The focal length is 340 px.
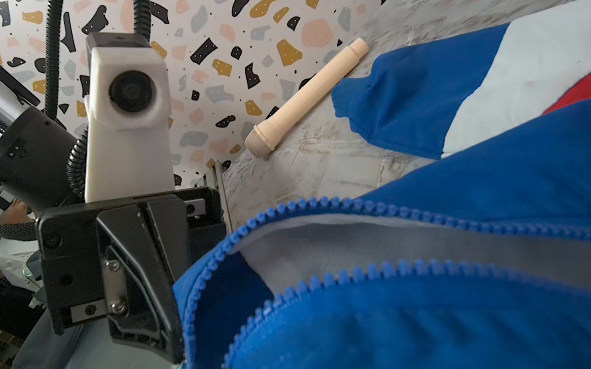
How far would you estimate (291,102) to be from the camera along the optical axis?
55.4 centimetres

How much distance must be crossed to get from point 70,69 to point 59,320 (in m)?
0.591

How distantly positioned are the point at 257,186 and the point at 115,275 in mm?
388

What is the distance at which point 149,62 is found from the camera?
146 millimetres

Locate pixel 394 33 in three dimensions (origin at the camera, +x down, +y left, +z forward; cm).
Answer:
(-20.8, -13.8, 54.0)

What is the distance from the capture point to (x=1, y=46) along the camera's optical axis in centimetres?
53.9

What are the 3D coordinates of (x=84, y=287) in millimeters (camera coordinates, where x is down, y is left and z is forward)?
(51, 112, 163)

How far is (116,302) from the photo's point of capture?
0.158 meters

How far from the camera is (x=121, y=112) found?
0.150 m

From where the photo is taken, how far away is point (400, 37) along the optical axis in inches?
20.56

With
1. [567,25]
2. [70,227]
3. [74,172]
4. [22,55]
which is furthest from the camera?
[22,55]

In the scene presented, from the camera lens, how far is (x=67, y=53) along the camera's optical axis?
577 mm

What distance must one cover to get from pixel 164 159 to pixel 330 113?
37.0 centimetres

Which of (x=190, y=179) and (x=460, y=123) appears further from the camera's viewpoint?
(x=190, y=179)

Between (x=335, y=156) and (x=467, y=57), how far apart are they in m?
0.163

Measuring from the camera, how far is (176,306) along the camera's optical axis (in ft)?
0.385

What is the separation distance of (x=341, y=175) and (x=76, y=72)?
0.538m

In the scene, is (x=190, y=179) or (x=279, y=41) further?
(x=190, y=179)

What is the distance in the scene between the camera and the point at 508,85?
321 millimetres

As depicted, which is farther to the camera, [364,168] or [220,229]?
[364,168]

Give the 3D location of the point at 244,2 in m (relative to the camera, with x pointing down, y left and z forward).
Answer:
(-0.318, 0.099, 0.634)

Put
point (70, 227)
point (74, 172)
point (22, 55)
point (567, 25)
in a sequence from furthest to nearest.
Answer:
1. point (22, 55)
2. point (567, 25)
3. point (74, 172)
4. point (70, 227)

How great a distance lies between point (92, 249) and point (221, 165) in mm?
571
